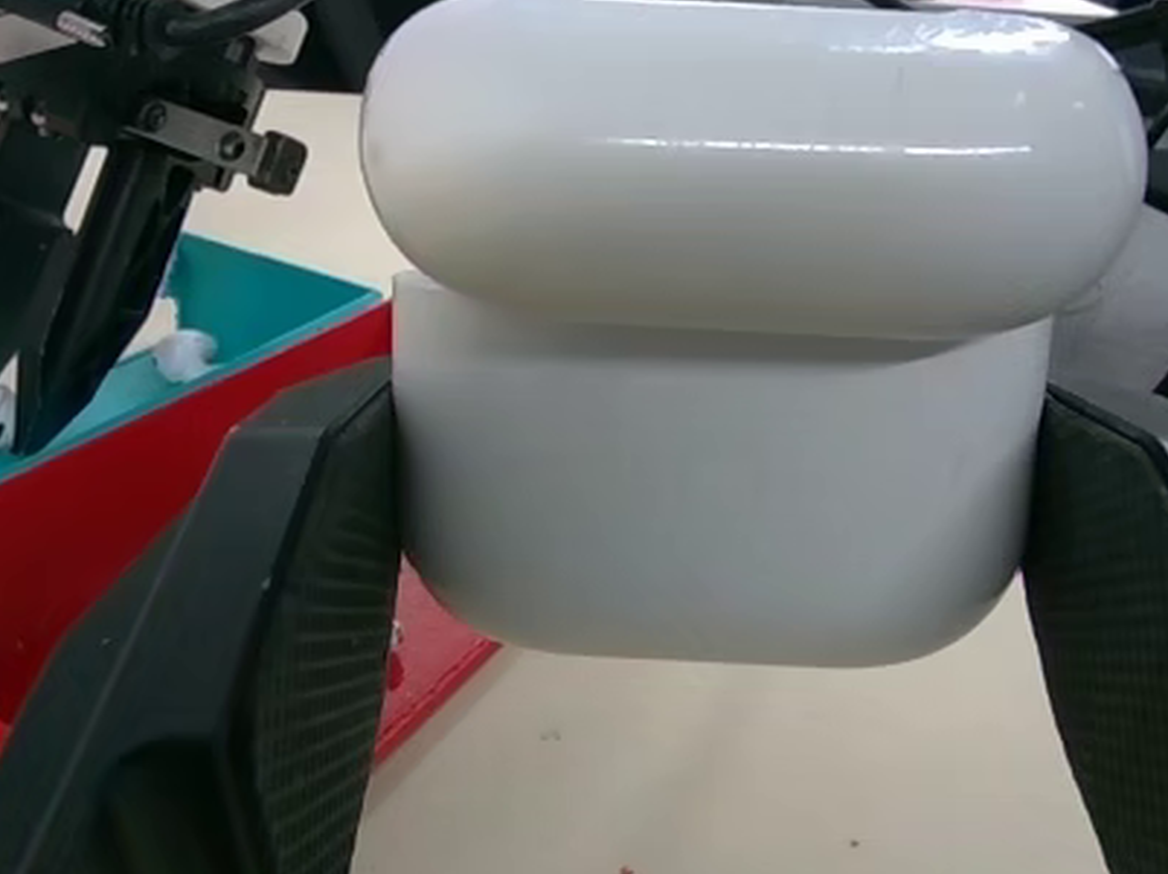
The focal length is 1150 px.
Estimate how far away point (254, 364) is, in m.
0.234
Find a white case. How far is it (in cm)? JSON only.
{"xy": [748, 326], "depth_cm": 7.9}
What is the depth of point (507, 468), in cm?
8.7
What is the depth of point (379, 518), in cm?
8.7
